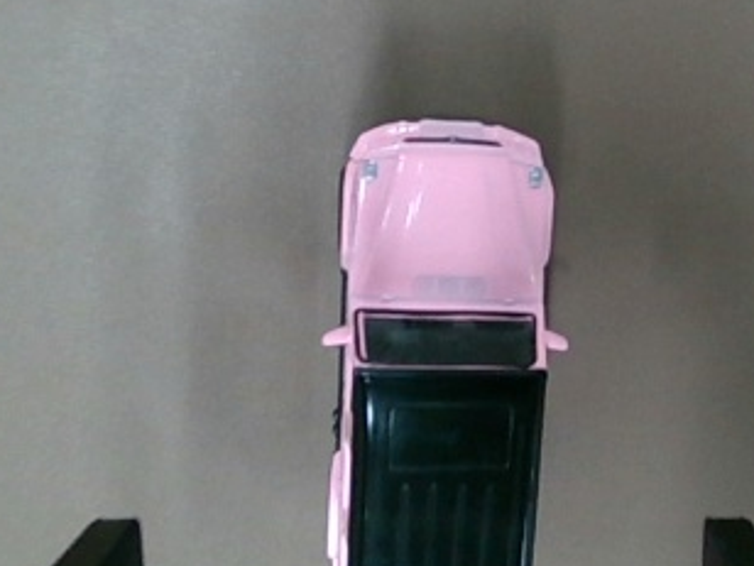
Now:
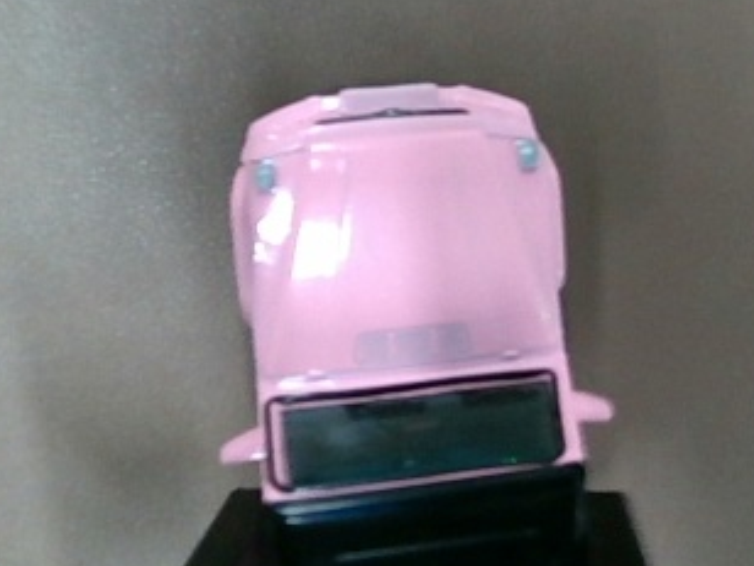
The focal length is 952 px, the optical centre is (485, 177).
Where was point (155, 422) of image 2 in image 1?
[280, 247]
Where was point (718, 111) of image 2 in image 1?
[688, 87]
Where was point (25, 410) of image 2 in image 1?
[197, 226]
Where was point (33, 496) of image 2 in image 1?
[193, 285]
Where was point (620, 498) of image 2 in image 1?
on the gripper
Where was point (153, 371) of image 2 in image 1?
[284, 211]
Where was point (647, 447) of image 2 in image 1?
[610, 313]
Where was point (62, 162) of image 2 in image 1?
[244, 63]
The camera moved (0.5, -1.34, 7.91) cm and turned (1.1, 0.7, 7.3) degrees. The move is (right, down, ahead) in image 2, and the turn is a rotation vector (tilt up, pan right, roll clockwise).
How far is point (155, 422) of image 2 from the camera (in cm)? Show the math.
In image 1: (280, 247)
Lens distortion: small
Corrected for the turn = (280, 247) rotated by (-1.1, -0.7, -7.3) degrees = (279, 292)
Parallax in y = 292 - 422 = -130 px
Pixels from centre = 292 - 177 = 115 px
Depth = (focal length * move down - pixels from centre * move ahead) / parallax = (952 * (-1.34) - 115 * 7.91) / (-130) = (-1275.68 - 909.65) / (-130) = -2185.33 / (-130) = 16.8 cm
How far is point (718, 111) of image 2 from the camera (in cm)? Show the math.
In image 1: (688, 87)
Lens distortion: small
Corrected for the turn = (688, 87) rotated by (-1.1, -0.7, -7.3) degrees = (664, 81)
Parallax in x = 664 - 718 = -54 px
Pixels from centre = 664 - 485 = 179 px
Depth = (focal length * move right - pixels from centre * move ahead) / parallax = (952 * 0.5 - 179 * 7.91) / (-54) = (476 - 1415.89) / (-54) = -939.89 / (-54) = 17.4 cm
